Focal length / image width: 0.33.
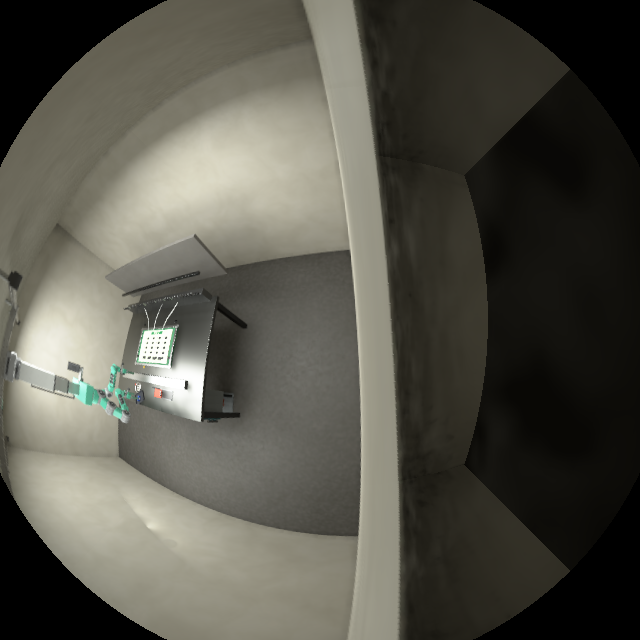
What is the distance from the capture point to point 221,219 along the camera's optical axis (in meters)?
2.213

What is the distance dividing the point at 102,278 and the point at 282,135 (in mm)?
4030

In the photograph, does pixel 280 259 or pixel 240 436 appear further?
pixel 280 259

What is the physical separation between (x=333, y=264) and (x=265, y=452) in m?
2.467

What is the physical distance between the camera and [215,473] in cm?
196.9

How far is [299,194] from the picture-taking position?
1.978m

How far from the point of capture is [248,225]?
235.7 centimetres

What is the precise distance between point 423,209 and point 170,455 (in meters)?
3.635

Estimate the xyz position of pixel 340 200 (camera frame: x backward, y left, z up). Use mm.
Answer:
(-2054, -221, 1289)

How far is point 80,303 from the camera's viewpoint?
78.66 inches

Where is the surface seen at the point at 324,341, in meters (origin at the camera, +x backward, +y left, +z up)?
(-2.392, -0.051, -0.241)

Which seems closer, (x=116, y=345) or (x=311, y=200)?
(x=311, y=200)

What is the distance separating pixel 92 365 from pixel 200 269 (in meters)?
3.120

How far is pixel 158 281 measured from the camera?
6.725 ft

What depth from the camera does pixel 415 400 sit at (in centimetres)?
17.8

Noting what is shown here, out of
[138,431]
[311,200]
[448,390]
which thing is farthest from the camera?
[138,431]

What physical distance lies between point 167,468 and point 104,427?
5.655 feet

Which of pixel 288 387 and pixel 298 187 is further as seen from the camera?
pixel 288 387

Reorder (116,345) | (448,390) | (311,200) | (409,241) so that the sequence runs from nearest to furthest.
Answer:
1. (448,390)
2. (409,241)
3. (311,200)
4. (116,345)

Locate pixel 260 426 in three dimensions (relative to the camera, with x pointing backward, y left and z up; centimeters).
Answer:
(-214.0, 67.0, -119.9)

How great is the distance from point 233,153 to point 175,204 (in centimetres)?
101.7

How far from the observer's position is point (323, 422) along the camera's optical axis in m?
2.053

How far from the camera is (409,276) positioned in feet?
0.599
